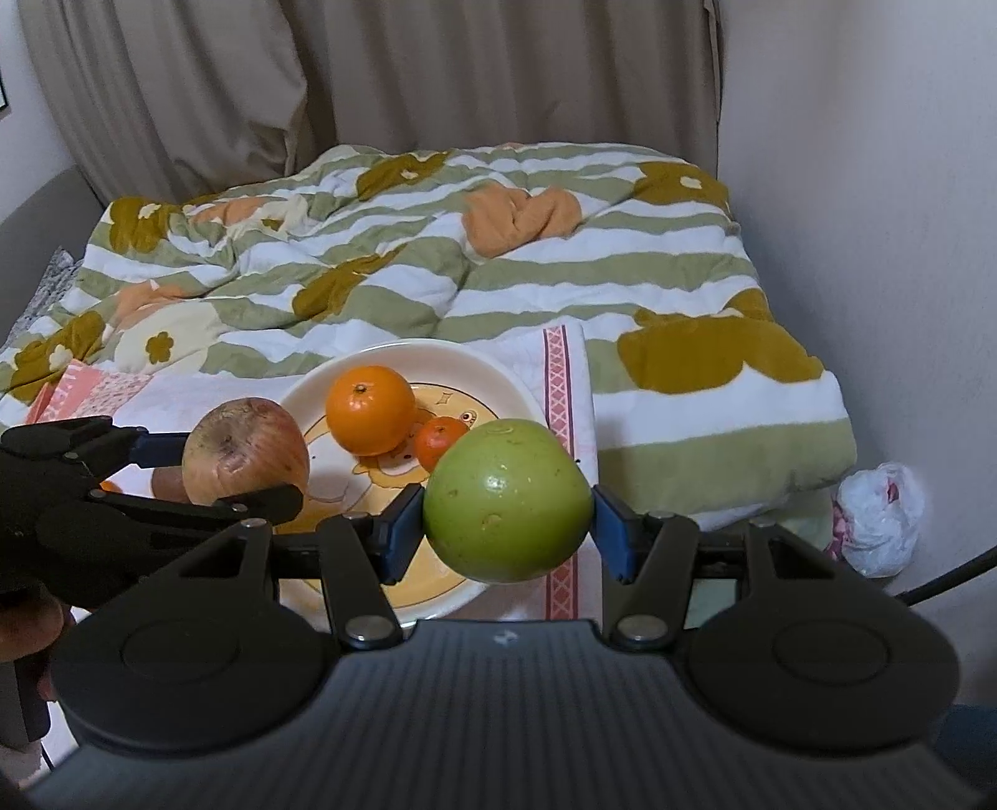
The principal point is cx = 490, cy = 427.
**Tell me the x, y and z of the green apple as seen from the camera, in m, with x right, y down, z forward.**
0.001, 0.032, 0.117

